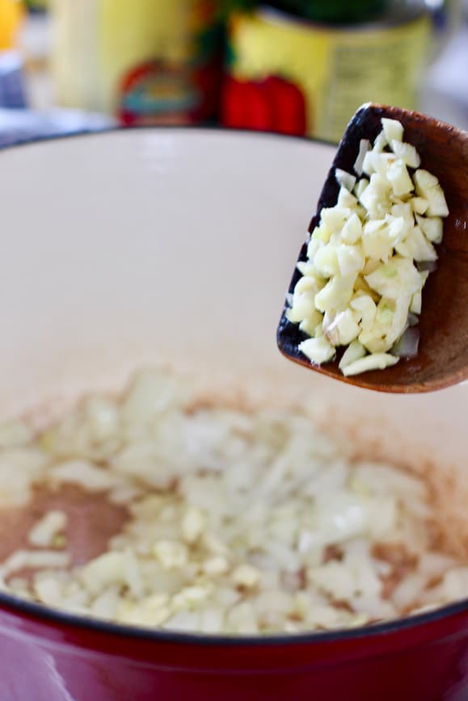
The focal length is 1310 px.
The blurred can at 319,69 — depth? about 0.636 meters
